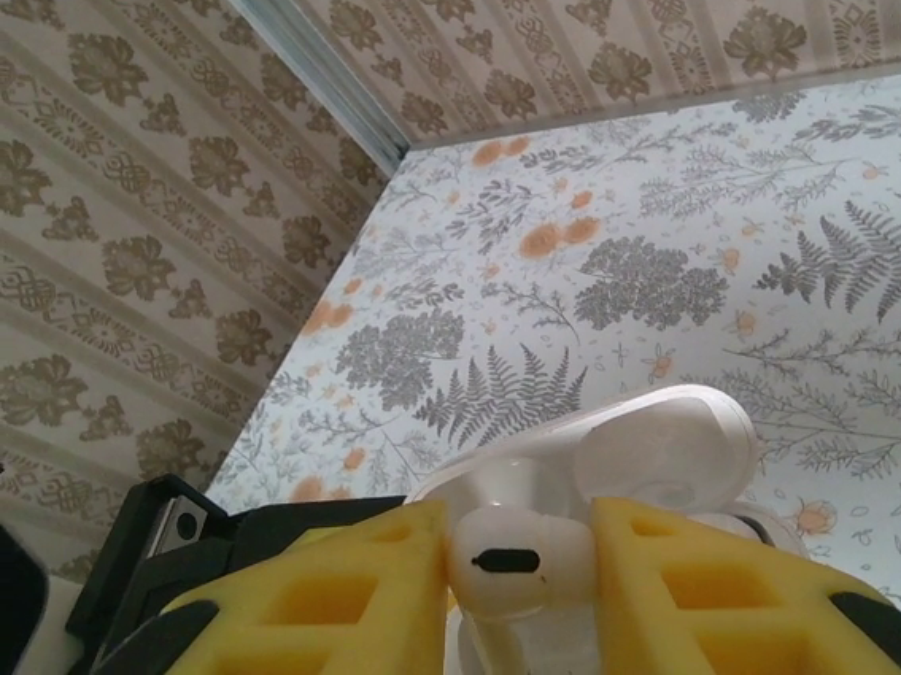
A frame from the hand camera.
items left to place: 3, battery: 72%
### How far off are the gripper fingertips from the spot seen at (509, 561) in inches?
Approx. 0.5 inches.

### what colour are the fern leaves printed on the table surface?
the printed fern leaves are grey.

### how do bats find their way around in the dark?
most bats use echolocation, making sounds and listening for the echoes.

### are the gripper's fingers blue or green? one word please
yellow

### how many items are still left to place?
3 items left

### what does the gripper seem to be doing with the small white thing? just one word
grasping

